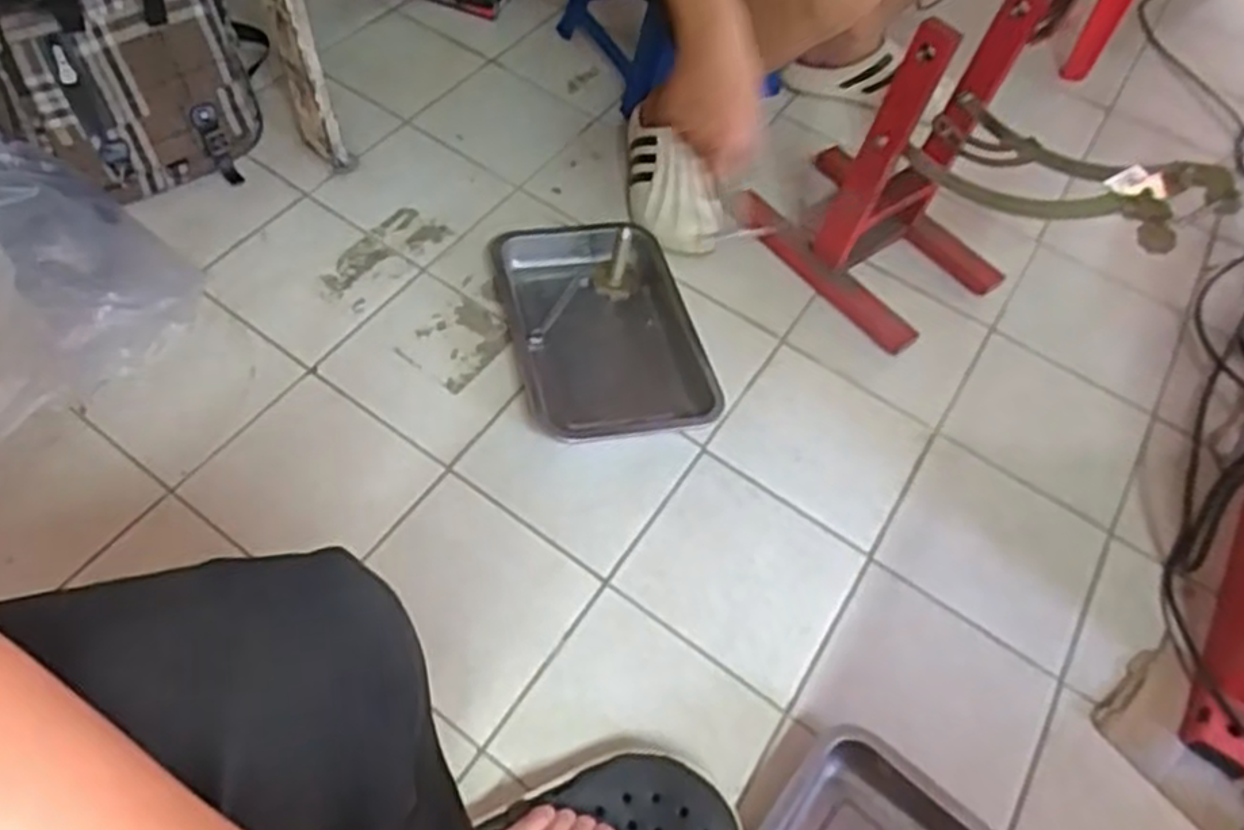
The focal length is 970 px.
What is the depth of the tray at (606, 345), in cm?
113.8
